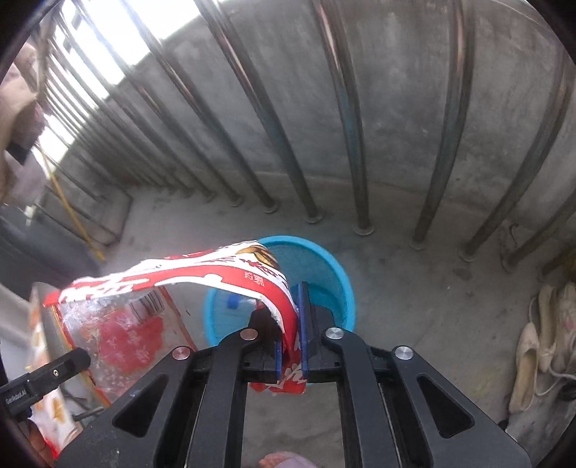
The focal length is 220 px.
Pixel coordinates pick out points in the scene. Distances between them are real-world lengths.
Euclidean distance the spot at [433, 347] to the spot at [420, 295]: 12.7 cm
Euclidean distance the spot at [240, 69] to the spot at [327, 104]: 18.9 cm
Euclidean distance the spot at [434, 352] to the spot at [428, 294]: 13.5 cm
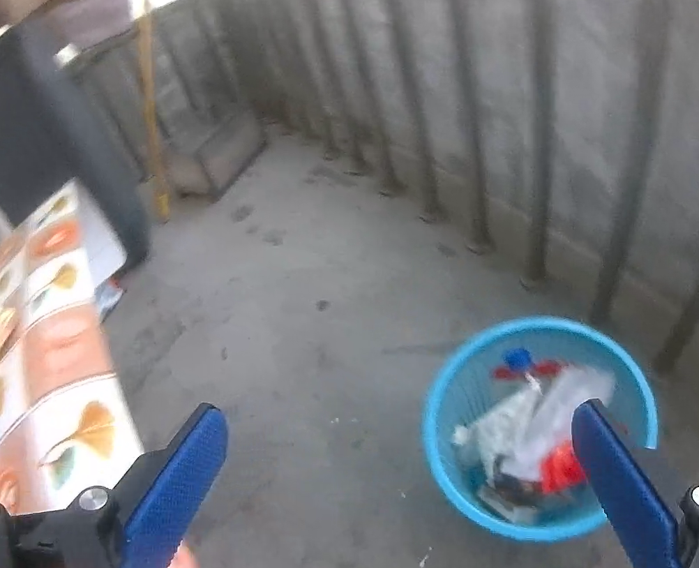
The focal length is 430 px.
Euclidean distance the spot at [389, 54] to the spot at [387, 15]: 8.8 cm
Euclidean distance the spot at [422, 536] to the spot at [553, 386]: 28.4 cm
Euclidean distance the spot at [319, 359] to the spot at [625, 11]: 72.3 cm
